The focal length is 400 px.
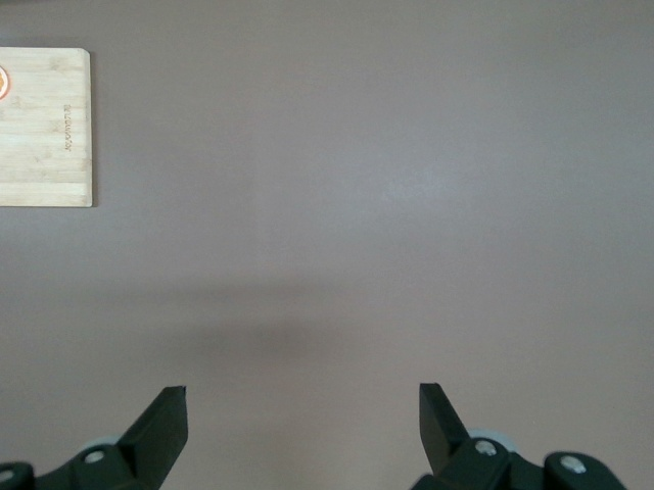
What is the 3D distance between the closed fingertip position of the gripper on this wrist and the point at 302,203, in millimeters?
469

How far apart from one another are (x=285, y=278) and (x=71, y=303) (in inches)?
13.78

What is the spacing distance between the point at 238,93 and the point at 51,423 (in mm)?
615

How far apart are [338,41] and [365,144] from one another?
16.2 centimetres

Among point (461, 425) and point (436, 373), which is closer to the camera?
point (461, 425)

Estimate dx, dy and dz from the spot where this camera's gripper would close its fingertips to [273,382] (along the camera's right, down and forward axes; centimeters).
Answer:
(-7.9, 15.7, 46.7)

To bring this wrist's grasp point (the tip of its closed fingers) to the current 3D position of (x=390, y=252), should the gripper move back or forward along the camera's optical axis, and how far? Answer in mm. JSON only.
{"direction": "forward", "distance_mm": 452}

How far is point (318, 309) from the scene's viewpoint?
24.52 inches

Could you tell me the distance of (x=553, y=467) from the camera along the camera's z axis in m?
0.095

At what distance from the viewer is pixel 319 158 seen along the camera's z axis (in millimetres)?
610

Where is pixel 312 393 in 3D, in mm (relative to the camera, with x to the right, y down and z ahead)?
(-28, 235, 630)

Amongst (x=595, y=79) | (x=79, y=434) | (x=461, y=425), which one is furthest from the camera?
(x=79, y=434)

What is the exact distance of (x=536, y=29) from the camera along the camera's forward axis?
59.2 centimetres

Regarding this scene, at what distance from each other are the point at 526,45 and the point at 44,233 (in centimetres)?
80.6

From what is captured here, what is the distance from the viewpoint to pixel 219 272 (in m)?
0.623

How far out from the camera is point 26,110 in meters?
0.601

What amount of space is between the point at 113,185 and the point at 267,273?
27.8 centimetres

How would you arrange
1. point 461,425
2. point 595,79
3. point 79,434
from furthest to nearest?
point 79,434, point 595,79, point 461,425

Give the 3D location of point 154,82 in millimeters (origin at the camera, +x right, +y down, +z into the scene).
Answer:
(-271, -255, 608)

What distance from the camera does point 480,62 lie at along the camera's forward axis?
0.597 metres

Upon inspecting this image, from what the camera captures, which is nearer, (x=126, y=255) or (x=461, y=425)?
(x=461, y=425)

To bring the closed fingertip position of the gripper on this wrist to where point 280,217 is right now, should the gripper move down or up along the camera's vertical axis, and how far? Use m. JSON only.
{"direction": "up", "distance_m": 0.104}

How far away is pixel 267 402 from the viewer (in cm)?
63.3

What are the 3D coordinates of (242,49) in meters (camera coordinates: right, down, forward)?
(-0.133, -0.303, 0.603)

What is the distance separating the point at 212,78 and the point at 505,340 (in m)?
0.613

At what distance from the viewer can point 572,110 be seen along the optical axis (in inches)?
23.53

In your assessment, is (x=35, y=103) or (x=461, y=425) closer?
(x=461, y=425)
